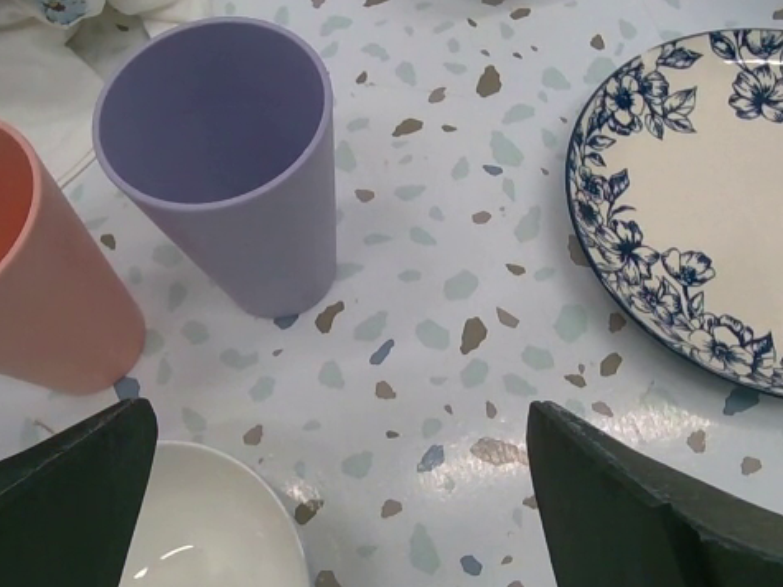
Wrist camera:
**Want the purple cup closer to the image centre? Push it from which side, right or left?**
left

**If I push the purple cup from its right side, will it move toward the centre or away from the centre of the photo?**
away from the centre

